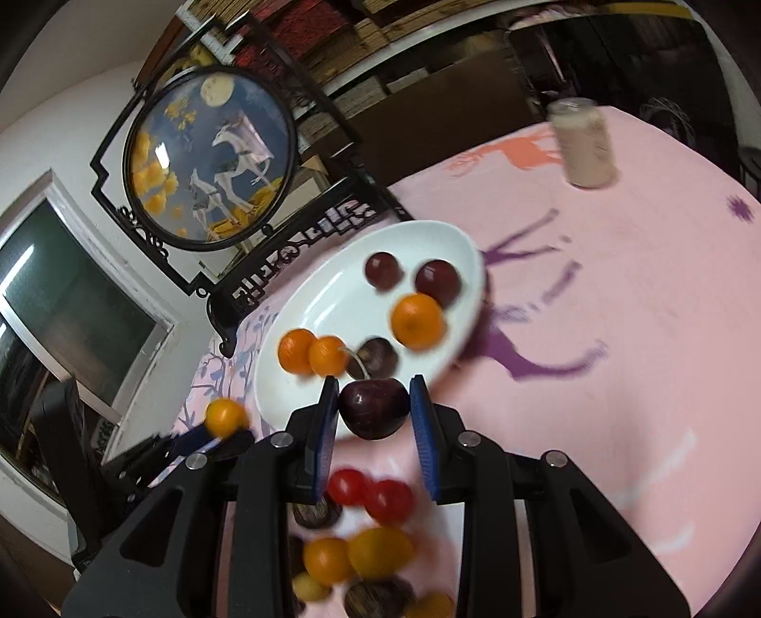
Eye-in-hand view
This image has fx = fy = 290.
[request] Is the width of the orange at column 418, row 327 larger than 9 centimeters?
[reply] No
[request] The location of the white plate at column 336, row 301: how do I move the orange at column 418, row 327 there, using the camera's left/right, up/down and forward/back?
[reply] 7.7 centimeters left / 2.2 centimeters up / 14.8 centimeters forward
